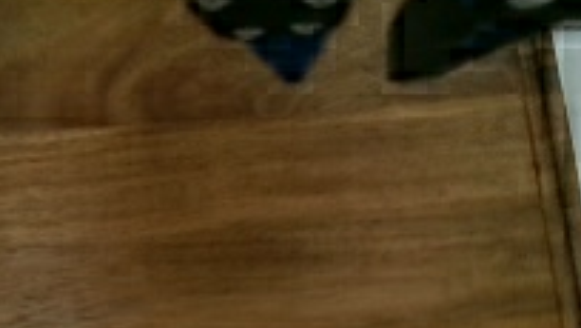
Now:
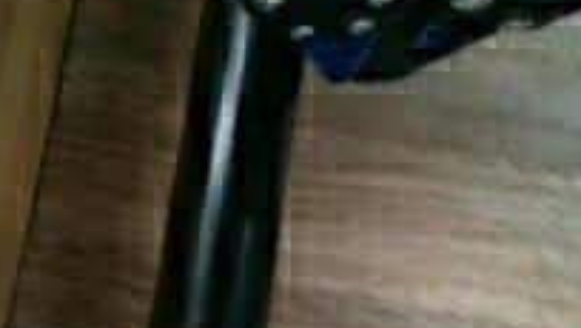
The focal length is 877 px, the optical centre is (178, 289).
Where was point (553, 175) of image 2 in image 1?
[30, 136]
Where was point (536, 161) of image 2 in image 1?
[17, 126]
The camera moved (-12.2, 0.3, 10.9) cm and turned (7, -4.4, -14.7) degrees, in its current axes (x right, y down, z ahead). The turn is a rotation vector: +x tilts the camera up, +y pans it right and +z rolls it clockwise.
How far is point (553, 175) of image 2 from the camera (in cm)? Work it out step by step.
Match in image 1: (30, 136)
Lens distortion: small
With the camera's turn undone = (30, 136) rotated by (-7, 4.4, 14.7) degrees = (129, 221)
Disparity in x = 129 − 553 = -424 px
Pixels from centre = 129 − 178 = -49 px
Depth = (focal length × move right − pixels from centre × move ahead) / disparity = (877 × (-12.2) − (-49) × 10.9) / (-424) = (-10699.4 − (-534.1)) / (-424) = -10165.3 / (-424) = 24.0 cm
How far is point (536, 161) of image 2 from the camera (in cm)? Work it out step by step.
Match in image 1: (17, 126)
Lens distortion: small
With the camera's turn undone = (17, 126) rotated by (-7, 4.4, 14.7) degrees = (119, 209)
Disparity in x = 119 − 536 = -417 px
Pixels from centre = 119 − 178 = -59 px
Depth = (focal length × move right − pixels from centre × move ahead) / disparity = (877 × (-12.2) − (-59) × 10.9) / (-417) = (-10699.4 − (-643.1)) / (-417) = -10056.3 / (-417) = 24.1 cm
